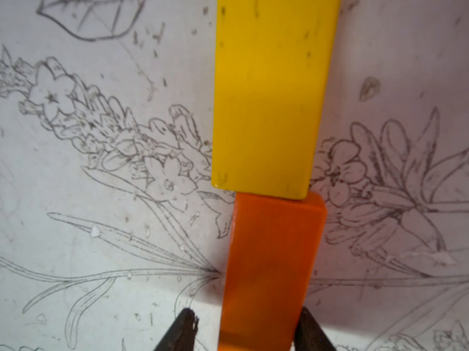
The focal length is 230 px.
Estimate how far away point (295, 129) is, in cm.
6.5
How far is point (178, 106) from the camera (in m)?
0.08
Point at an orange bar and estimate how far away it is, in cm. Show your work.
Location: (269, 268)
Endpoints: (224, 288), (304, 298)
Size in pixels = √((304 − 224)² + (298 − 288)²) = 81 px
Physical size ≈ 2.9 cm
Depth = focal length × physical size / size in pixels = 230 × 2.9 / 81 = 8.2 cm
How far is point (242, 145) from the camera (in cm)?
6.8
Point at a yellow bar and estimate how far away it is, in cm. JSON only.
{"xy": [271, 100], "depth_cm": 6.4}
